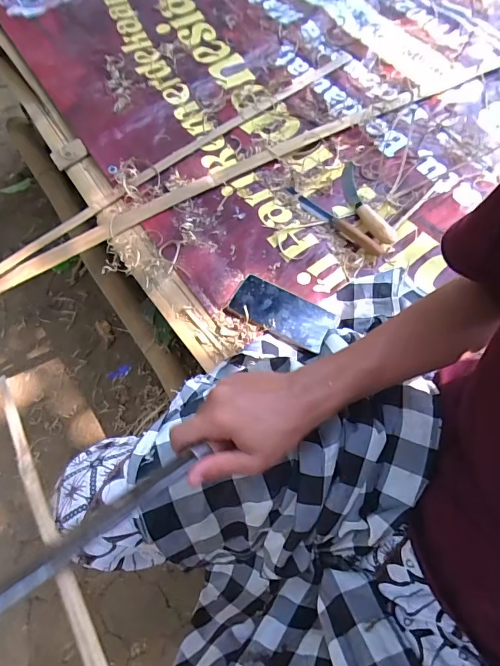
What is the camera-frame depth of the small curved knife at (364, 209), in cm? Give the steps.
Opposite edges: (342, 171), (389, 245)
True size across the view ≈ 15.5 cm
Size in pixels = √((389 − 342)² + (245 − 171)²) = 88 px
Focal length ≈ 420 px
Distance = focal length × true size / size in pixels = 420 × 15.5 / 88 = 74.0 cm
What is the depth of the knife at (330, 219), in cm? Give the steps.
Opposite edges: (286, 188), (382, 255)
True size across the view ≈ 20.6 cm
Size in pixels = √((382 − 286)² + (255 − 188)²) = 117 px
Distance = focal length × true size / size in pixels = 420 × 20.6 / 117 = 73.9 cm
